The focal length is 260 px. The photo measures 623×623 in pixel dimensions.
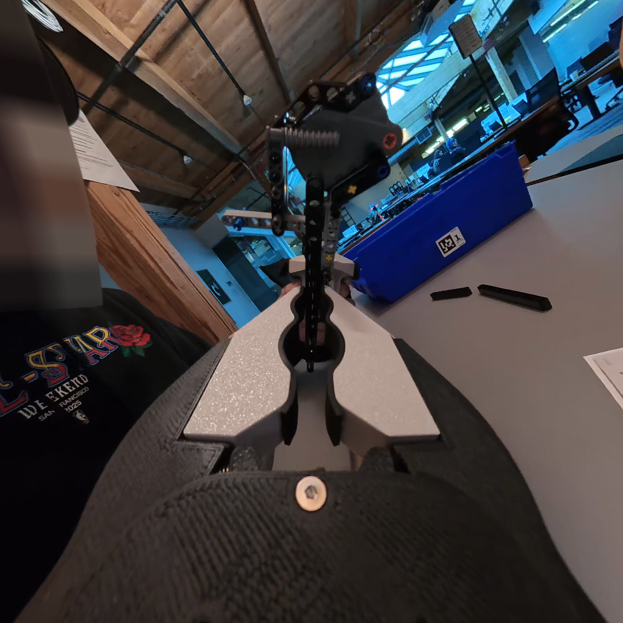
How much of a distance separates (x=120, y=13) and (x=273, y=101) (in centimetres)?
262.5

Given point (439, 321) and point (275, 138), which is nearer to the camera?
point (275, 138)

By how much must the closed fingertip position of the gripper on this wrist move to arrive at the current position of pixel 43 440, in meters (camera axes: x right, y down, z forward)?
(-0.219, 0.120, 0.061)

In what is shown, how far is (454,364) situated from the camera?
8.32 inches

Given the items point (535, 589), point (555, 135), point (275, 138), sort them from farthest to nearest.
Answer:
point (555, 135) > point (275, 138) > point (535, 589)

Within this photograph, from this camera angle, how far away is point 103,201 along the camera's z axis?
842mm

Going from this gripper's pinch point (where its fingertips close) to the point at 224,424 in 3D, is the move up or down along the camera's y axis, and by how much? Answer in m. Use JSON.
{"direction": "down", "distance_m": 0.043}

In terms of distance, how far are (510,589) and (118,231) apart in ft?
3.537

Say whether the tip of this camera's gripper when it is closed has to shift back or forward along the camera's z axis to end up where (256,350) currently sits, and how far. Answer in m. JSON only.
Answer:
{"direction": "back", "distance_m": 0.064}

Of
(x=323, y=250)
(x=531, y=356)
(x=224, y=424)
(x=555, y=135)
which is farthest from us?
(x=555, y=135)

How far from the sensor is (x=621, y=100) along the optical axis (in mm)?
3967

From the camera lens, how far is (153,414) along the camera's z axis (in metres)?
0.068

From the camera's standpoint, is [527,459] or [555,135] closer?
[527,459]

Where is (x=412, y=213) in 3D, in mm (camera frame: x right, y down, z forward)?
(152, -147, 393)

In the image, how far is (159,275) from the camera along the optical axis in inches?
34.19

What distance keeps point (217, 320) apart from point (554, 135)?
13.024 feet

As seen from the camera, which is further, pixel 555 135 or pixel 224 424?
pixel 555 135

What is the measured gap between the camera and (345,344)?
9.2 centimetres

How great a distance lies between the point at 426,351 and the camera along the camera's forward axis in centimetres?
25.1

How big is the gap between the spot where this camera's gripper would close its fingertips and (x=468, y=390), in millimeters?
130

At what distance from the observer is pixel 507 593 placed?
0.039m

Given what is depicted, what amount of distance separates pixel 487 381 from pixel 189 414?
18.7cm

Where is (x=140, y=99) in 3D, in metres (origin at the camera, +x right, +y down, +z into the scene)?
(-1.900, -2.362, 2.907)

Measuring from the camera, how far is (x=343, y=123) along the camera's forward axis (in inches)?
3.98

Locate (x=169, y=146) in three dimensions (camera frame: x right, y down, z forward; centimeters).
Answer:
(-203.6, -237.7, 375.8)

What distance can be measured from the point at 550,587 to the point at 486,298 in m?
0.273

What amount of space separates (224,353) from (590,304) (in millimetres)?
239
